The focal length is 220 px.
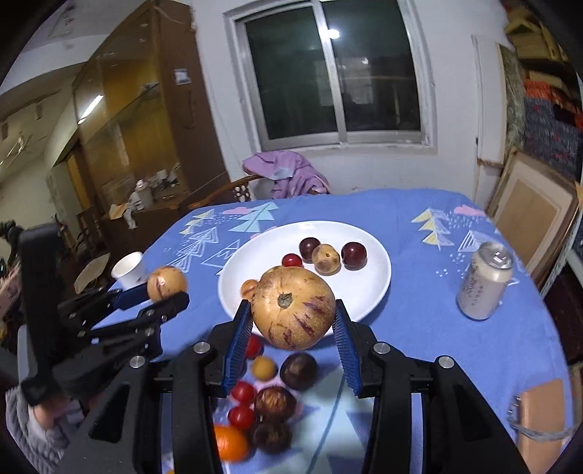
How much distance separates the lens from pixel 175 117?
938 millimetres

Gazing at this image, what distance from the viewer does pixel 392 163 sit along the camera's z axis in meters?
1.177

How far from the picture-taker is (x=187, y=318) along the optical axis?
12.70 inches

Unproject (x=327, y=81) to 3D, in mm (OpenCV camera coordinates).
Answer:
(210, -1033, 1096)

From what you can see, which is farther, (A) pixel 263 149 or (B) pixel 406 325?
(A) pixel 263 149

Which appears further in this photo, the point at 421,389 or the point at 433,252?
the point at 433,252

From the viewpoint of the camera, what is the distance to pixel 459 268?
0.296m

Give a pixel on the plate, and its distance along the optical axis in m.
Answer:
(367, 287), 0.302 m

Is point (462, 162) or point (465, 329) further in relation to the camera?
point (462, 162)

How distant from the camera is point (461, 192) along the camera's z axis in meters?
1.113

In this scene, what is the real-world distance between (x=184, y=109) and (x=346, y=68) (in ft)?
3.226

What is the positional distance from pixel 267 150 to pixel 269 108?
0.306 metres

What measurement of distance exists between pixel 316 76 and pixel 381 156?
655 mm

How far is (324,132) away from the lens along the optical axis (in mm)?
1316

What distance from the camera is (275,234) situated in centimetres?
42.6

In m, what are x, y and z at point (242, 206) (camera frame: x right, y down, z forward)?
(-0.146, -0.123, 0.636)

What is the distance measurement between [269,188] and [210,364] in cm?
146.4

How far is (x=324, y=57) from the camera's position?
0.995m
